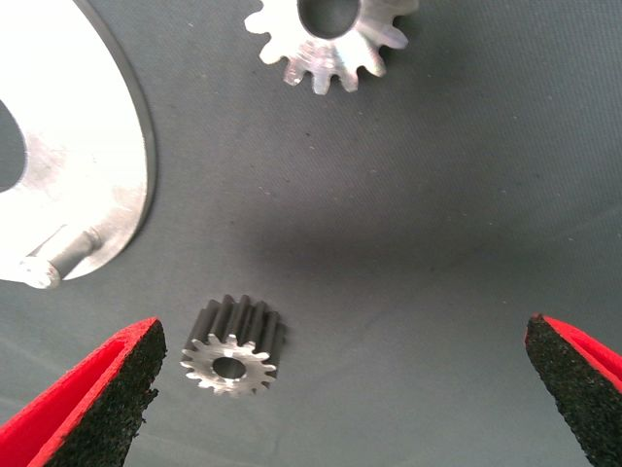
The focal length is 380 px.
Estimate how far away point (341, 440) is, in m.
0.228
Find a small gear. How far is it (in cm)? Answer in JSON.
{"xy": [231, 350], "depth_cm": 15.5}
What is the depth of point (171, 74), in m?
0.120
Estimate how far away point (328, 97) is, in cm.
12.2
